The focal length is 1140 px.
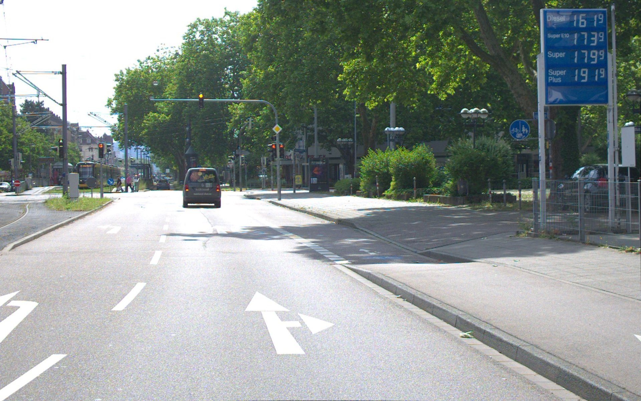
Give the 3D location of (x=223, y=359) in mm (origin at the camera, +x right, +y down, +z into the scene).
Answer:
(-778, 1325, 9383)

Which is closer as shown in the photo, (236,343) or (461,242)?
(236,343)

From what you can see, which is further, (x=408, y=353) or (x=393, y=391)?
(x=408, y=353)

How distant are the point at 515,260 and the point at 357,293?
3.69 m

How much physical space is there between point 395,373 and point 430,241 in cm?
1542

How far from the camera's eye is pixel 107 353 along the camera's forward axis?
373 inches

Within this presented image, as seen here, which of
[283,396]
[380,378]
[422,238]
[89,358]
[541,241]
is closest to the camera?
[283,396]

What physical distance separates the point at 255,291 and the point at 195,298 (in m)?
1.10

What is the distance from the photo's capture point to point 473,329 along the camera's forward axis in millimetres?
10871

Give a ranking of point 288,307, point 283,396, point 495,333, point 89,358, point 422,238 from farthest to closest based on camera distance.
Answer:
point 422,238
point 288,307
point 495,333
point 89,358
point 283,396

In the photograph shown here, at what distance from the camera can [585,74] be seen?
22079 mm

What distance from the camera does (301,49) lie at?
77062 mm

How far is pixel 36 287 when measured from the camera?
1456 centimetres

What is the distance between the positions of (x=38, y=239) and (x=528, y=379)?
17.3 m

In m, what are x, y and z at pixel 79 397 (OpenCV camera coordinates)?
(-1.60, 1.34, 7.69)

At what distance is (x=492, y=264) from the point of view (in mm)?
16826

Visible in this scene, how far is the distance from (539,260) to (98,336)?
8.20 m

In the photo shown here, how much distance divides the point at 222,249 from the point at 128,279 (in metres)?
5.91

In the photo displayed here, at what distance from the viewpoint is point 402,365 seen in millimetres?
9097

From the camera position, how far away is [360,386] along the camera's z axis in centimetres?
823

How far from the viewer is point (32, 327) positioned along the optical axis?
1099 cm

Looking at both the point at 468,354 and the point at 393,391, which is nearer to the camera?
the point at 393,391

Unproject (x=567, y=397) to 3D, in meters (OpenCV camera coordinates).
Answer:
(1.71, 1.37, 7.87)
